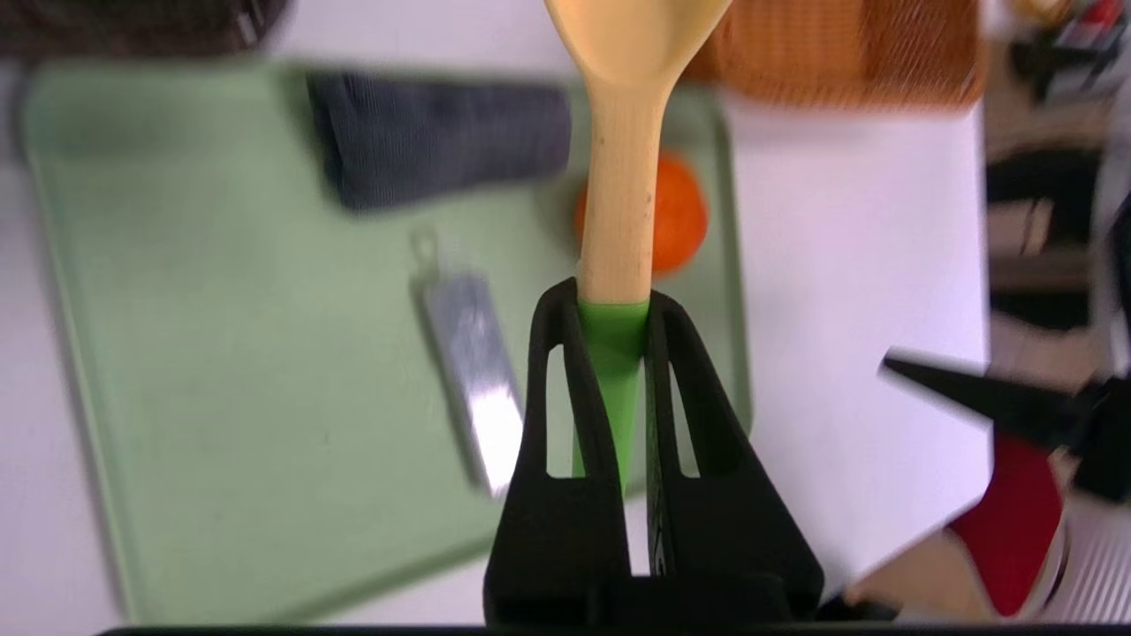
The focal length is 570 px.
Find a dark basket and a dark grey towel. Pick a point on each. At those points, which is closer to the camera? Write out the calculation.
Dark basket: at (178, 41), depth ≈ 17.0 cm
Dark grey towel: at (421, 138), depth ≈ 25.2 cm
Depths: 17.0 < 25.2
Closer: dark basket
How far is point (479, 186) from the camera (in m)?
0.290
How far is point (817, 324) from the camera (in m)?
0.482
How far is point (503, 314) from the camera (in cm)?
33.2
